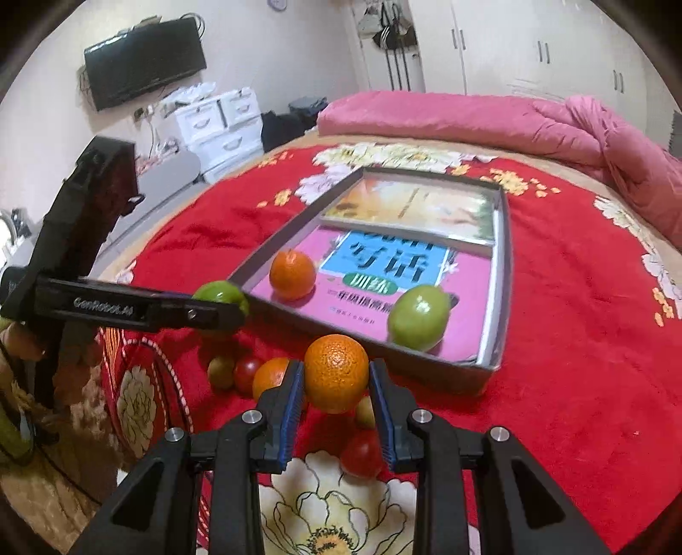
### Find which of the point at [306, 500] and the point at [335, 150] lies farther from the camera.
point at [335, 150]

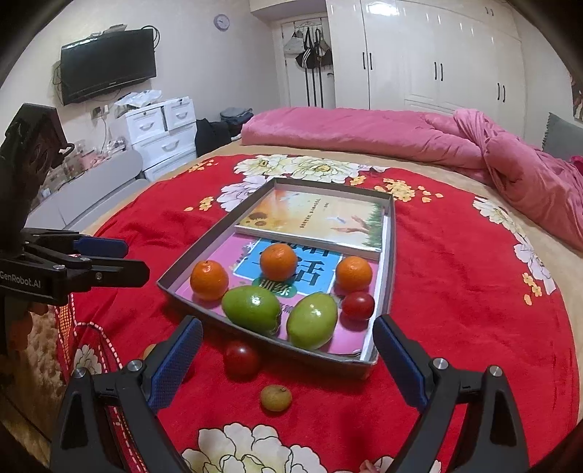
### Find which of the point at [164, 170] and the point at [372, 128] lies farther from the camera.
point at [164, 170]

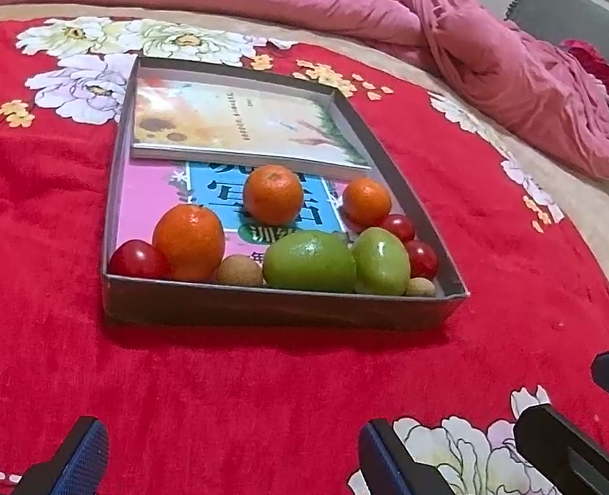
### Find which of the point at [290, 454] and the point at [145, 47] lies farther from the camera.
point at [145, 47]

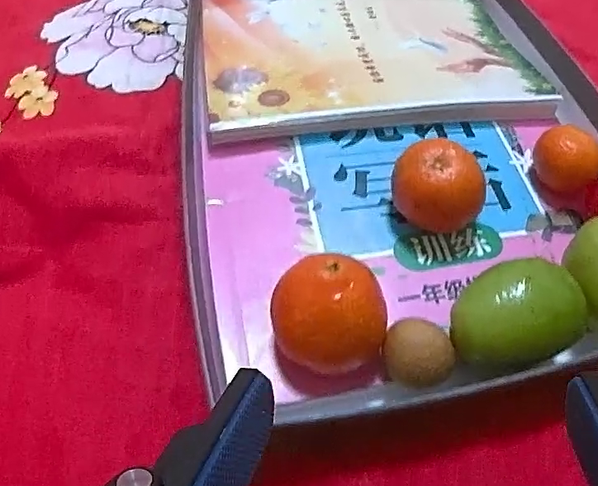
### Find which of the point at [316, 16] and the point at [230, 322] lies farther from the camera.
point at [316, 16]

